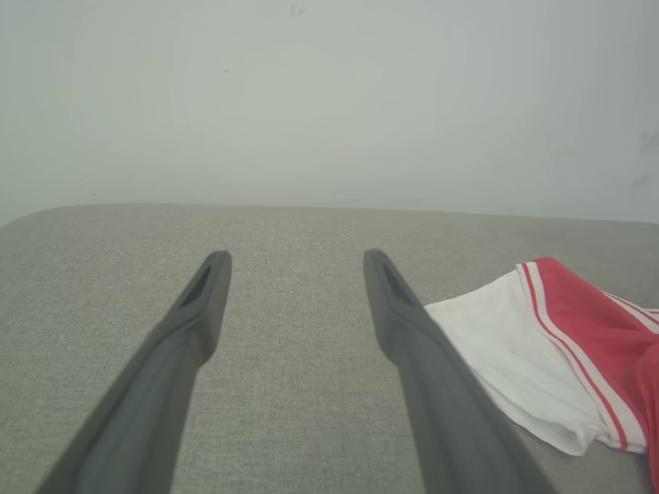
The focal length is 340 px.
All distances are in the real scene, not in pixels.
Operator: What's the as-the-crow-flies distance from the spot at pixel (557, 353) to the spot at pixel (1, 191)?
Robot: Around 88.9 centimetres.
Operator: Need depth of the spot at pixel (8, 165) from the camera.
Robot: About 56.4 centimetres from the camera.
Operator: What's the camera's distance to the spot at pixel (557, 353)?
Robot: Approximately 28.0 centimetres.
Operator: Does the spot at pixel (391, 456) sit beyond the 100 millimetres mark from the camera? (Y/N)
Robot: Y
